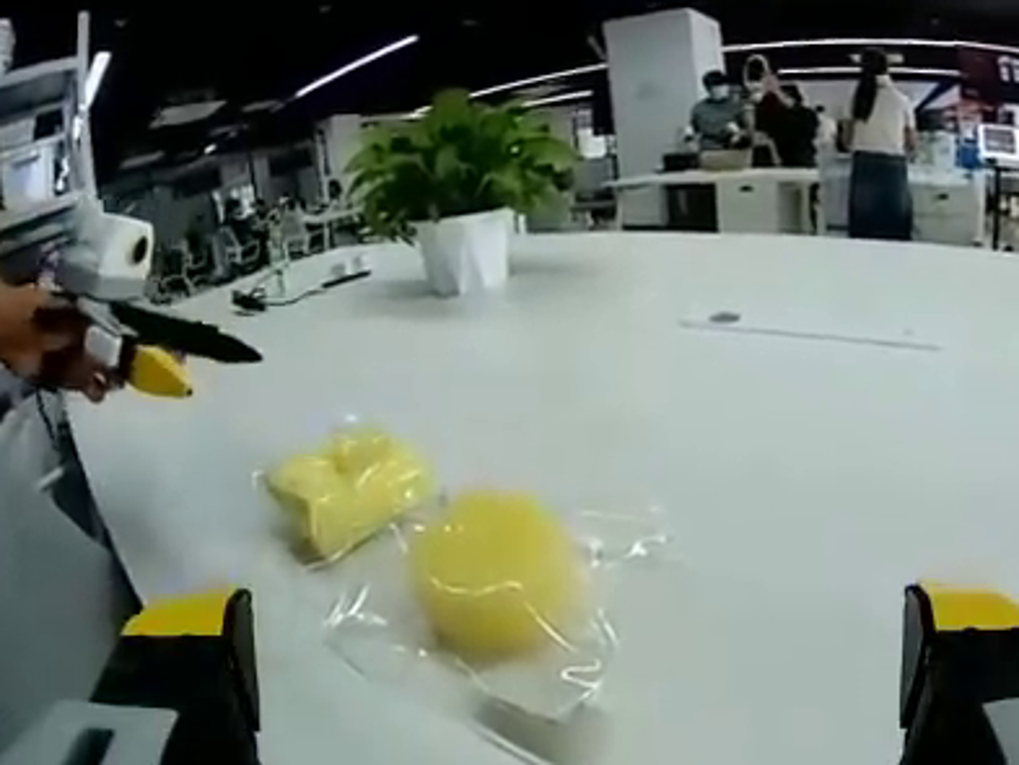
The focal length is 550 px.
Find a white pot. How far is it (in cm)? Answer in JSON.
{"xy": [462, 250], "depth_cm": 83.4}
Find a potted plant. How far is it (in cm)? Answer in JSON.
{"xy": [439, 182], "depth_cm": 78.6}
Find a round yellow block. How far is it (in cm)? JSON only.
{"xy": [499, 571], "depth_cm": 21.4}
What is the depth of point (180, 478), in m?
0.377
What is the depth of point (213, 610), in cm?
8.0
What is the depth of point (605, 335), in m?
0.619
